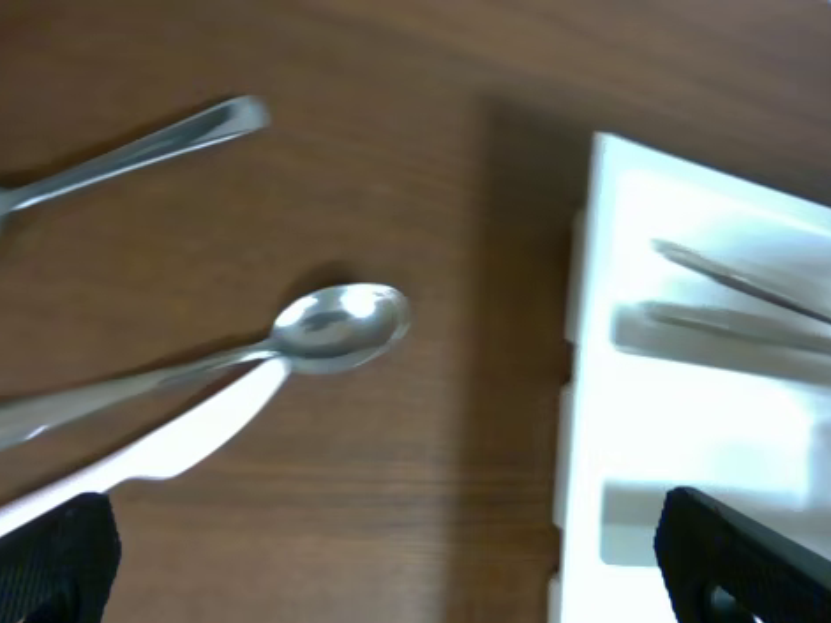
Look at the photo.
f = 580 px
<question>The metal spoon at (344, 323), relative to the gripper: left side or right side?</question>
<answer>Left</answer>
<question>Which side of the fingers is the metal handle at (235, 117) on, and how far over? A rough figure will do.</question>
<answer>8 cm to the left</answer>
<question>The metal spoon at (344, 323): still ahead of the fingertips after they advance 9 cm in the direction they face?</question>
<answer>Yes</answer>
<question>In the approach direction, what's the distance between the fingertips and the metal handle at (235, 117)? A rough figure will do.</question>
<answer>23 cm</answer>
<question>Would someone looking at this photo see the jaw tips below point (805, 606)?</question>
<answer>No</answer>
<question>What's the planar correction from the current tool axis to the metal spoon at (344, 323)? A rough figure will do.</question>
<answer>2 cm to the left, then 6 cm down</answer>
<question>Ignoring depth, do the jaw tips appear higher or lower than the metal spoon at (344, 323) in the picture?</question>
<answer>Lower</answer>
